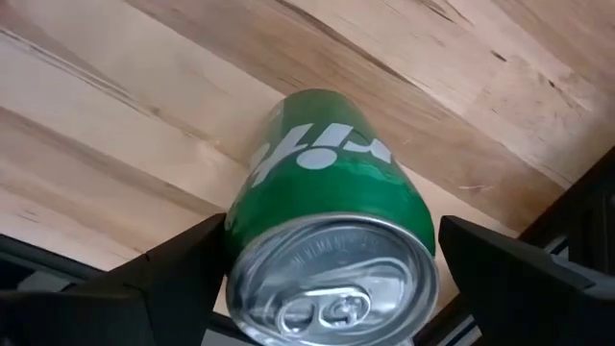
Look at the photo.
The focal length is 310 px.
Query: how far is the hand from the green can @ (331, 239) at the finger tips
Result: 35 millimetres away.
